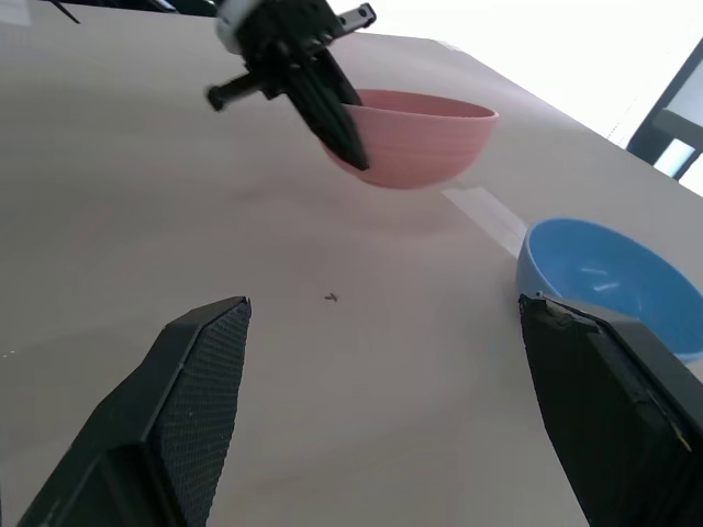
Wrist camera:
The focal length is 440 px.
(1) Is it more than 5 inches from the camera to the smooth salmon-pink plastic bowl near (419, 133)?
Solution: yes
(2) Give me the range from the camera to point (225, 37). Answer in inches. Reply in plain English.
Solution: It's 10.9 inches away.
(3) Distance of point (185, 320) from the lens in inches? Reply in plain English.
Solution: It's about 3.2 inches away.
